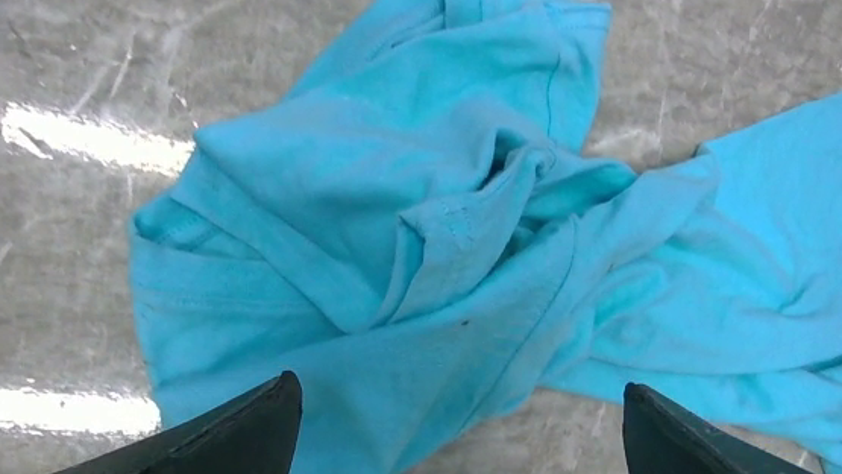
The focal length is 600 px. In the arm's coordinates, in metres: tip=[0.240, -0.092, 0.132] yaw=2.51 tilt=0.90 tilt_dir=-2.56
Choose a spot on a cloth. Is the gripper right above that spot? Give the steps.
Cloth: at (402, 236)
Spot straight below the gripper: (388, 359)
Offset right in the image ≈ 0.004 m
Offset up in the image ≈ 0.044 m
Image right, in the arm's axes = (cos(yaw), sin(yaw)) = (cos(2.51), sin(2.51)) = (-0.807, 0.590)
Image up, in the arm's axes = (-sin(yaw), cos(yaw)) = (-0.590, -0.807)
Move = offset right × image right + offset up × image up = 0.004 × (-0.807, 0.590) + 0.044 × (-0.590, -0.807) = (-0.029, -0.033) m
New position = tip + move = (0.240, -0.092) + (-0.029, -0.033) = (0.211, -0.125) m
Length of the move = √((-0.029)² + (-0.033)²) = 0.044 m
Lined up (within 0.02 m)? 0.044 ≥ 0.02, so no
